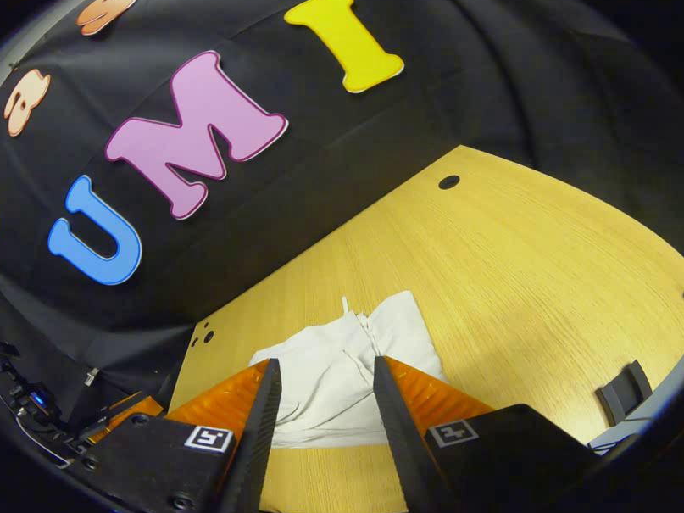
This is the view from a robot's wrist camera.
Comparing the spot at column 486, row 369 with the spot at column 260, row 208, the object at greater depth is the spot at column 260, row 208.
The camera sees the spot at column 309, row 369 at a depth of 16 inches.
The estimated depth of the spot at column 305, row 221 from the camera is 28 inches.
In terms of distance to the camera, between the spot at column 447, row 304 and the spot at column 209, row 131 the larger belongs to the spot at column 209, row 131.
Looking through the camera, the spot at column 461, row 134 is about 26 inches away.
